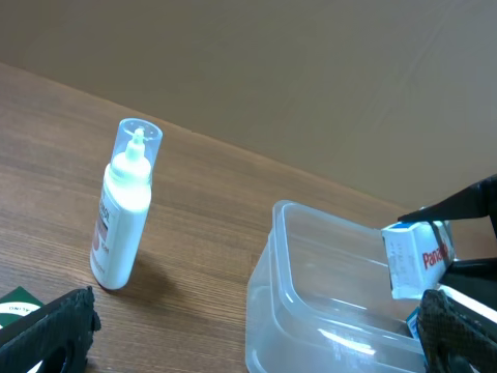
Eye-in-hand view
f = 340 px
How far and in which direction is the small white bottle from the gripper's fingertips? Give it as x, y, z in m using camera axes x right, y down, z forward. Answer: (-0.092, -0.042, 0.141)
